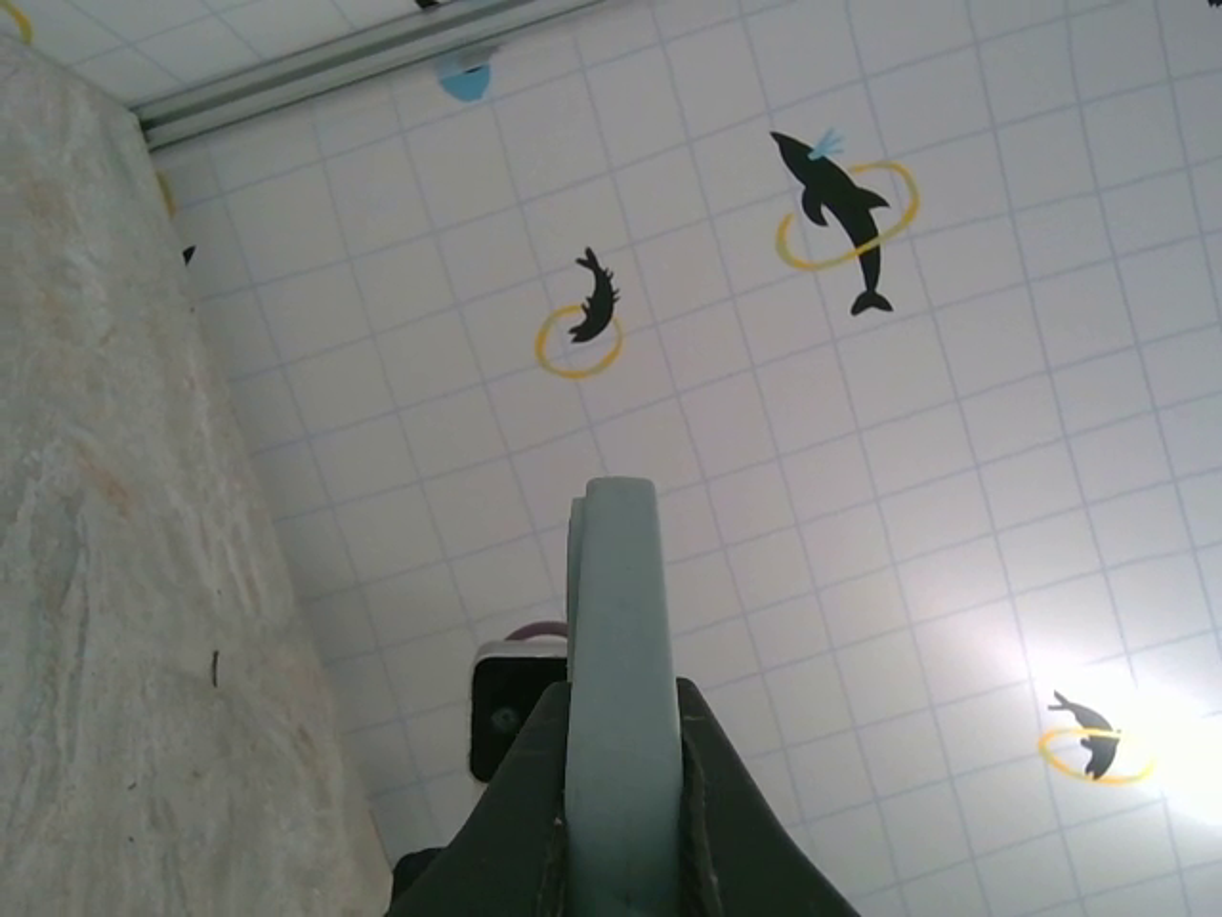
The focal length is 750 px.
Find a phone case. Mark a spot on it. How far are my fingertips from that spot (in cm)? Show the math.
Where the fingertips would meet: pixel (619, 720), depth ~ 9.6 cm
Phone case: pixel (621, 631), depth ~ 8.6 cm
Ahead = object depth - fingertip depth = 8.6 - 9.6 = -1.0 cm
Right of the fingertips ~ 0.0 cm
Down from the fingertips ~ -1.3 cm
Straight-line distance = sqrt(ahead**2 + right**2 + down**2) = sqrt((-1.0)**2 + 0.0**2 + (-1.3)**2) = 1.6 cm
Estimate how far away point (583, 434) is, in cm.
69.6
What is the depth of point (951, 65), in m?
0.67
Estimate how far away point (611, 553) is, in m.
0.10
